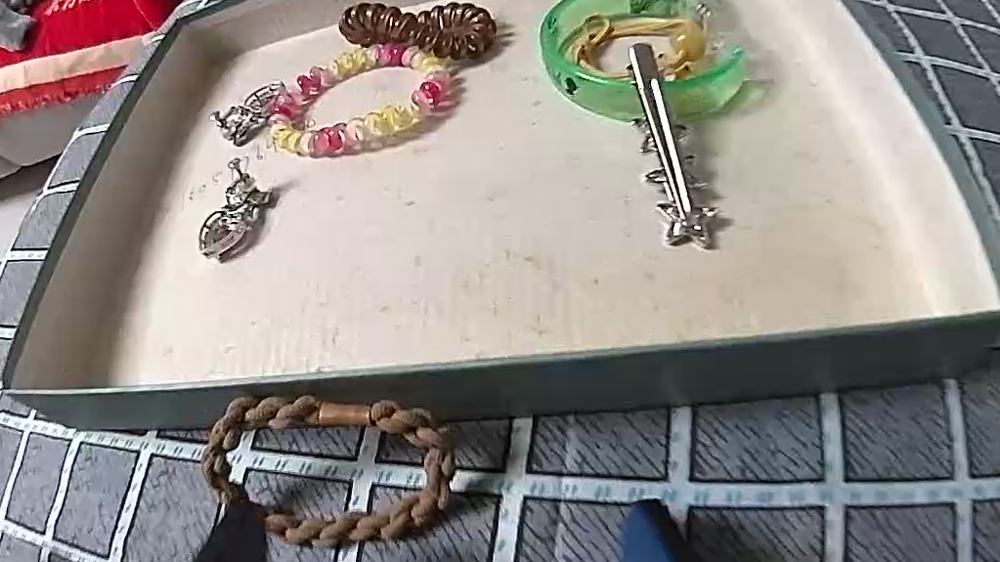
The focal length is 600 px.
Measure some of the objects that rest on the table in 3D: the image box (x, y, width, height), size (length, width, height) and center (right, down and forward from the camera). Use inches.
brown braided hair tie: [201, 396, 256, 151]; [2.3, 1.1, 1.2]; [-1.5, 1.8, 5.1] in

